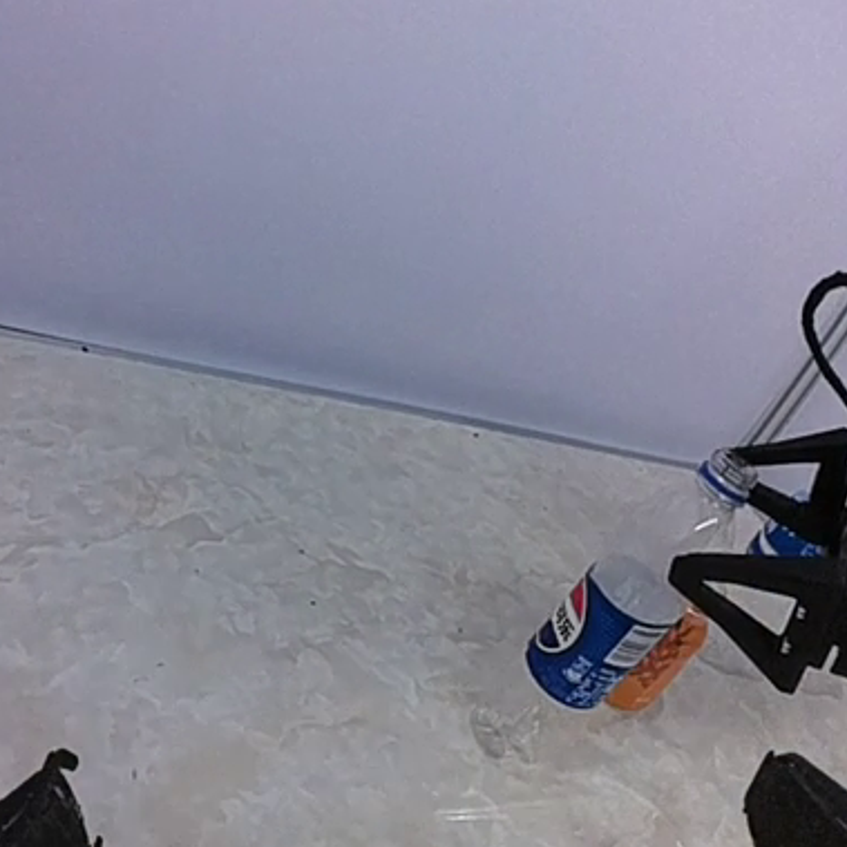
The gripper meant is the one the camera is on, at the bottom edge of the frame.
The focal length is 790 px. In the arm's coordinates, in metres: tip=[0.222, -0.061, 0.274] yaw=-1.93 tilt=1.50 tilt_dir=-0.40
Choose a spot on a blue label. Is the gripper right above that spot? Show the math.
Blue label: pixel (595, 638)
Spot straight below the gripper: below the picture
Error right in the picture ≈ 0.192 m
Error up in the picture ≈ 0.245 m
Picture right, in the arm's axes = (cos(yaw), sin(yaw)) = (cos(-1.93), sin(-1.93)) = (-0.352, -0.936)
Picture up, in the arm's axes = (-sin(yaw), cos(yaw)) = (0.936, -0.352)
Move = error right * picture right + error up * picture up = 0.192 * (-0.352, -0.936) + 0.245 * (0.936, -0.352) = (0.162, -0.266) m
Target = tip + move = (0.222, -0.061) + (0.162, -0.266) = (0.384, -0.327) m
Length of the move = sqrt(0.162^2 + (-0.266)^2) = 0.311 m
Lined up (within 0.02 m)? 0.311 >= 0.02, so no
